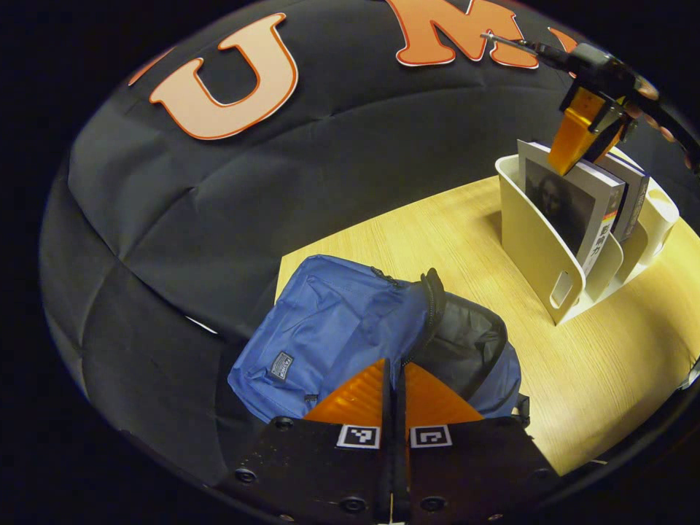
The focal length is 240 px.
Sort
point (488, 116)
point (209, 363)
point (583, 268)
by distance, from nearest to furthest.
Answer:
point (583, 268), point (488, 116), point (209, 363)

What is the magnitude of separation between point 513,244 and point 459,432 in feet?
1.228

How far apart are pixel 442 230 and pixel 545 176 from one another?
28.5cm

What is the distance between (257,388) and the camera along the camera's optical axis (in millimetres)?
276

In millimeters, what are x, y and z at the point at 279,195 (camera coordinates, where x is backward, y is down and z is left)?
(-505, -174, 167)

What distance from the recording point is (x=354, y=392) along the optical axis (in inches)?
3.87

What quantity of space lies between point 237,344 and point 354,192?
0.587 m

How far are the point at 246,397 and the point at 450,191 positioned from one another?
2.211ft

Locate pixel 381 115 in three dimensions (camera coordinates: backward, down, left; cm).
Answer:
(-37.4, -33.1, -4.9)

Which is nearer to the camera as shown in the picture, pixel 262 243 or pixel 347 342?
pixel 347 342

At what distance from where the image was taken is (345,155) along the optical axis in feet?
1.465

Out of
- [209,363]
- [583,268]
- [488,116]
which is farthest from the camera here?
[209,363]

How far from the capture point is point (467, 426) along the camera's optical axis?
0.056m

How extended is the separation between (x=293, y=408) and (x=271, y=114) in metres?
0.549

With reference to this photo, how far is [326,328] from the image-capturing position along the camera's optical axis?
32.3cm

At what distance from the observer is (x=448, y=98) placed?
33.5 cm

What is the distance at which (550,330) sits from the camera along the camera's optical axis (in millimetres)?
231

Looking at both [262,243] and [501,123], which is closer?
[501,123]

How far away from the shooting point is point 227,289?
631mm

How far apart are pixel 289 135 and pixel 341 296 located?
364 millimetres

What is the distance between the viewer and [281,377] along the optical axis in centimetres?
28.5

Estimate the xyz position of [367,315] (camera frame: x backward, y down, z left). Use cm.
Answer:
(-31.2, 8.2, -2.3)
